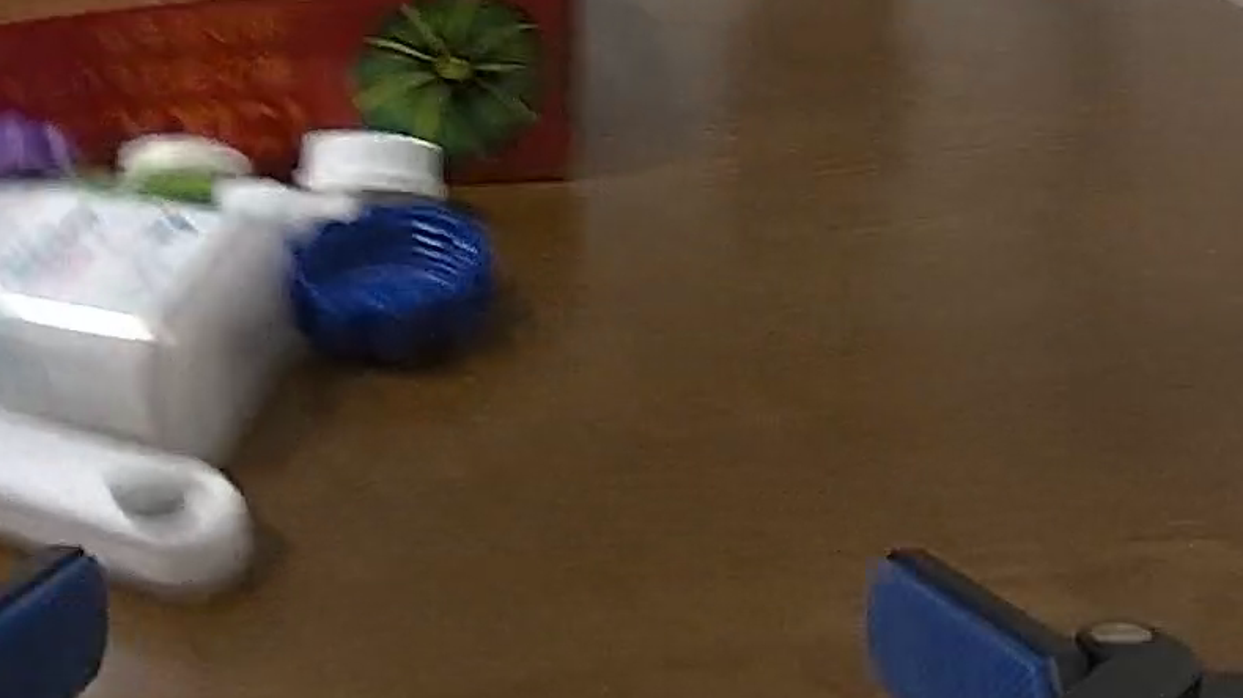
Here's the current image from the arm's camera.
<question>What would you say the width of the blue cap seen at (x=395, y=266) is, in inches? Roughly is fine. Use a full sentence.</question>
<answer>To grasp the blue cap seen at (x=395, y=266), the gripper must open about 2 inches.</answer>
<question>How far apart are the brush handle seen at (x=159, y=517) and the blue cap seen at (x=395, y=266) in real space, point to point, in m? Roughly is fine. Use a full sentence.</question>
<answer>The direct distance between the brush handle seen at (x=159, y=517) and the blue cap seen at (x=395, y=266) works out to 0.09 metres.</answer>
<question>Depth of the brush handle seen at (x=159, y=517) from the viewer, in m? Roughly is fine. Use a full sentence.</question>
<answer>From the lens, the brush handle seen at (x=159, y=517) is about 0.22 metres away.</answer>
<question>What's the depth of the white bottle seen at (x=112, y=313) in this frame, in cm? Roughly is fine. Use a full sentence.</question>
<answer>Seen from the camera, the white bottle seen at (x=112, y=313) lies at a depth of 24 centimetres.</answer>
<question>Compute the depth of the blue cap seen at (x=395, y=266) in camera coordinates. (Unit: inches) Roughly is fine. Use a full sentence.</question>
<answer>The range from the camera to the blue cap seen at (x=395, y=266) is 11 inches.</answer>
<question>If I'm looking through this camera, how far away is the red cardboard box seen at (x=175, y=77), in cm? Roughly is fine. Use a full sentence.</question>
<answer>The distance between the lens and the red cardboard box seen at (x=175, y=77) is 34 centimetres.</answer>
